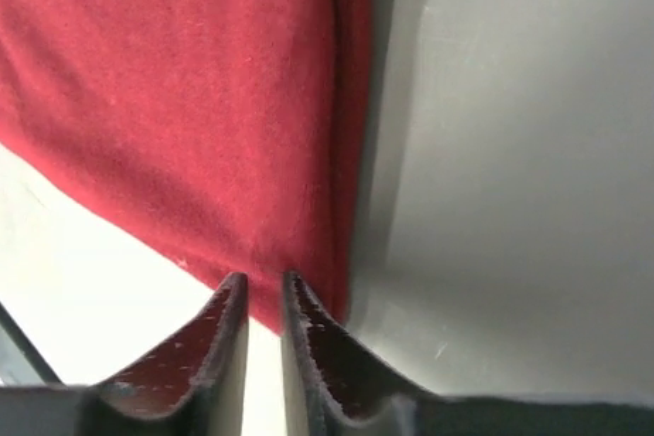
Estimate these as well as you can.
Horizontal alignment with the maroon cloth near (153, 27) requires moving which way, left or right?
Left.

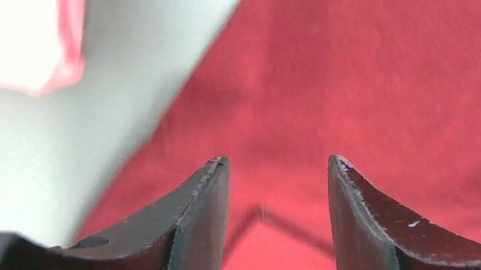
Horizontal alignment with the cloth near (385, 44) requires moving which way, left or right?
Right.

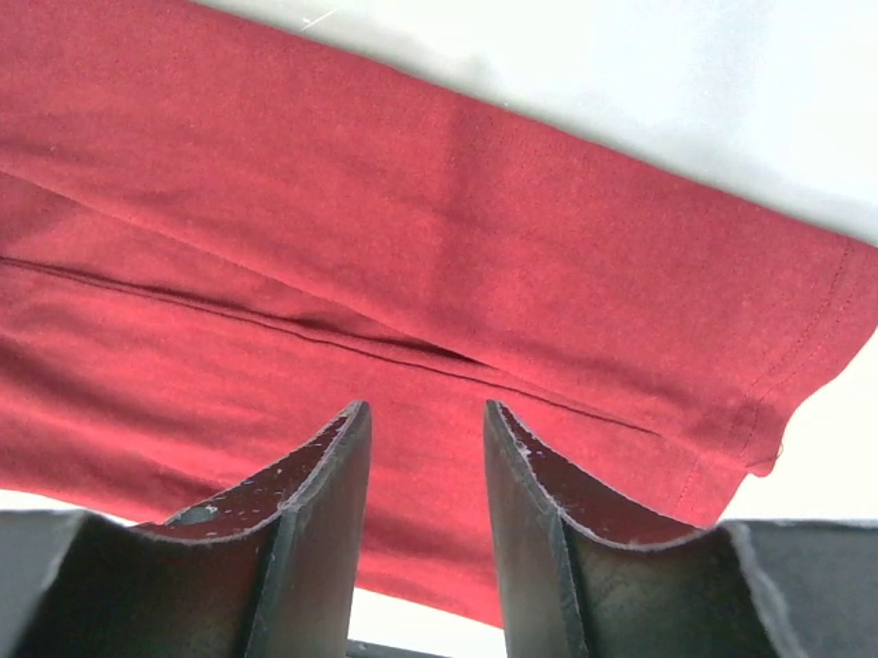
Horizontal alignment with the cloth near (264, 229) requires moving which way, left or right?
Left.

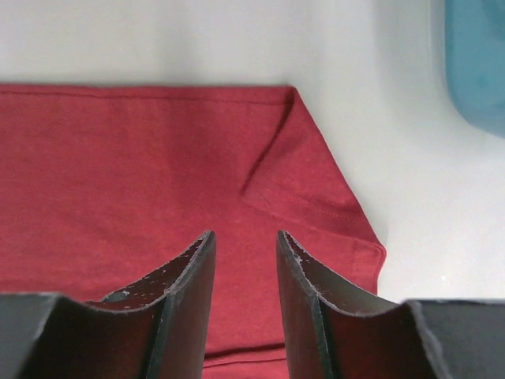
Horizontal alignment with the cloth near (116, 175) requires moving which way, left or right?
Left.

